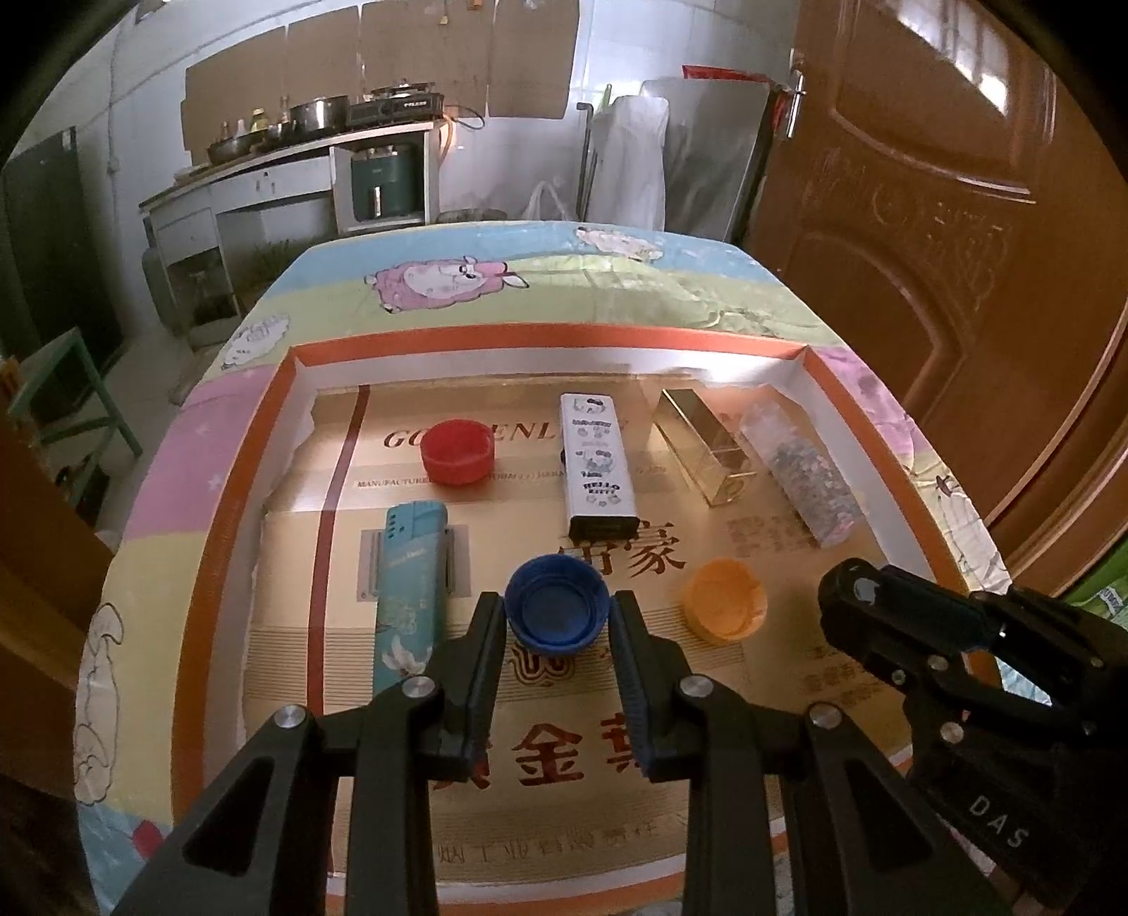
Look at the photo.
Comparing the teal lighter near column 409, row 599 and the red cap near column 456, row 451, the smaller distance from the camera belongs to the teal lighter.
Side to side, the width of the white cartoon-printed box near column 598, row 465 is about 0.026m.
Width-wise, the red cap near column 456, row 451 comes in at 0.029m.
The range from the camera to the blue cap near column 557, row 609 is 0.121m.
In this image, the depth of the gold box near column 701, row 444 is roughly 0.176m.
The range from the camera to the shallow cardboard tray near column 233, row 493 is 0.130m.
